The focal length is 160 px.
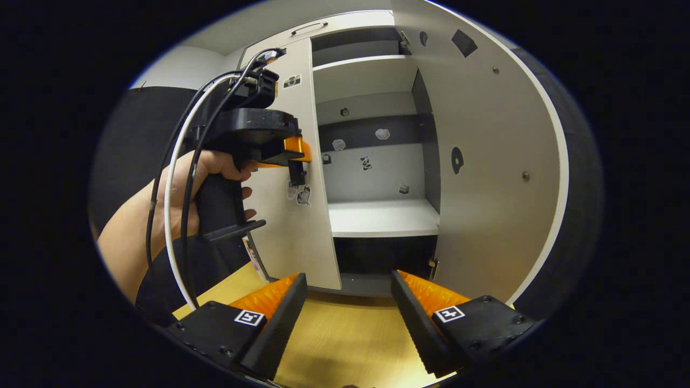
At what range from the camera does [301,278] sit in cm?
12.9

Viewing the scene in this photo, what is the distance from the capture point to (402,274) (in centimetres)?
12.5

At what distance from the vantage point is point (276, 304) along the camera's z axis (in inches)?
3.20

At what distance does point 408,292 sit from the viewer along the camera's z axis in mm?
95

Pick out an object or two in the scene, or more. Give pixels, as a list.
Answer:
- wooden counter (345,334)

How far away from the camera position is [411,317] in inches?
2.89

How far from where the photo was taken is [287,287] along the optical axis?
4.29 inches

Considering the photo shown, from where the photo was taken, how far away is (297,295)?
0.107m
